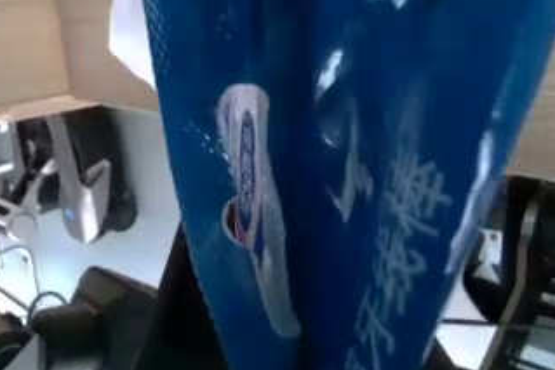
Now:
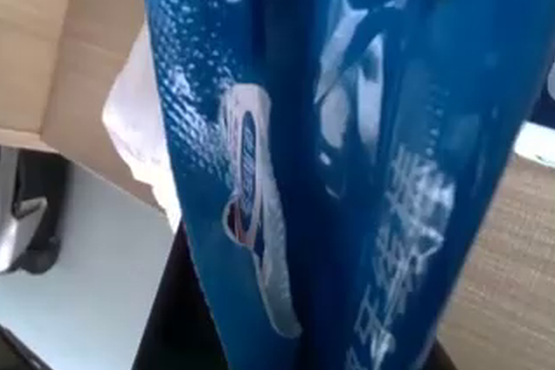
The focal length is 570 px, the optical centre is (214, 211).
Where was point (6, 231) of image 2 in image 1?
[83, 202]
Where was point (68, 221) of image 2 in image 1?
[134, 173]
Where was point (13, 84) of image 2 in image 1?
[30, 57]
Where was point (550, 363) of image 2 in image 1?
out of view
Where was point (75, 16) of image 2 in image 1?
out of view
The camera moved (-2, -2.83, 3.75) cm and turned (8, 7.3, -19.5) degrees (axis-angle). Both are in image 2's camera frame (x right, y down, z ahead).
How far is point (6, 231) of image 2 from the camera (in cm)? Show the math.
Match in image 1: (83, 202)
Lens distortion: small
Without the rotation = (83, 202) rotated by (-8, -7.3, 19.5) degrees = (2, 224)
Disparity in y = 224 - 231 = -7 px, too small to triangulate
Depth ≈ 181.0 cm
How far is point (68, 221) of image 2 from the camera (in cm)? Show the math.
Match in image 1: (134, 173)
Lens distortion: small
Without the rotation = (134, 173) rotated by (-8, -7.3, 19.5) degrees = (64, 214)
Disparity in y = 214 - 221 = -7 px, too small to triangulate
Depth ≈ 193.1 cm
